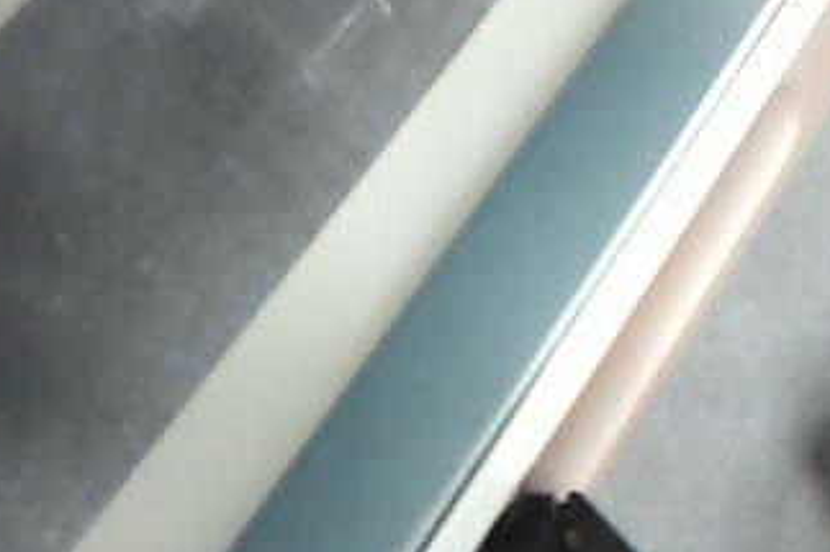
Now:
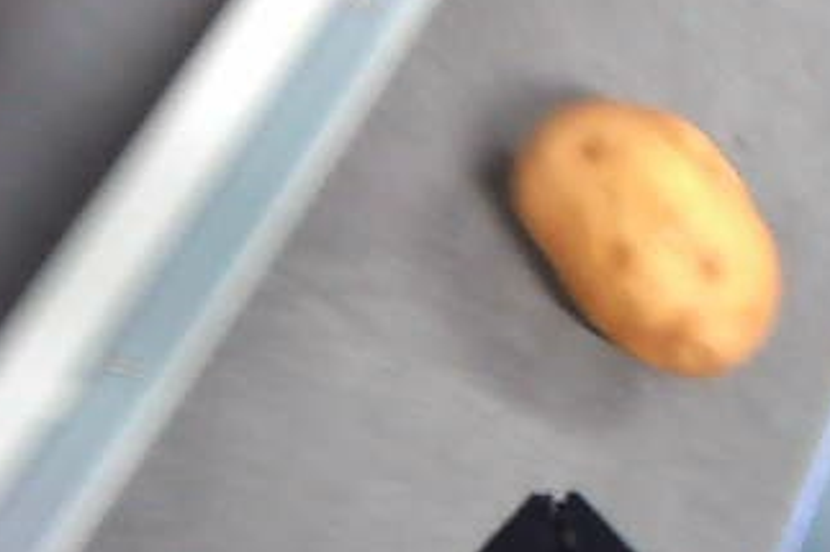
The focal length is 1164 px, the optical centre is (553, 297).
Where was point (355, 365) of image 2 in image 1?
out of view
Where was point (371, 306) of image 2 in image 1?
out of view
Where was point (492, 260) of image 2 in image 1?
out of view
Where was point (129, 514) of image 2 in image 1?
out of view
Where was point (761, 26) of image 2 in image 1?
out of view
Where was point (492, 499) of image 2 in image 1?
out of view
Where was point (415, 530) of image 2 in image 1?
out of view
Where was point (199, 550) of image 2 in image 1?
out of view
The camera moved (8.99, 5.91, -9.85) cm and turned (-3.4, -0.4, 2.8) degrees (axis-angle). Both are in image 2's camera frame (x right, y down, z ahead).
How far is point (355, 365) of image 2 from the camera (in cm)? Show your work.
Match in image 1: out of view, so can't triangulate
Depth ≈ 36.4 cm
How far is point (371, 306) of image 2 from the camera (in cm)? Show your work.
Match in image 1: out of view, so can't triangulate
Depth ≈ 36.8 cm
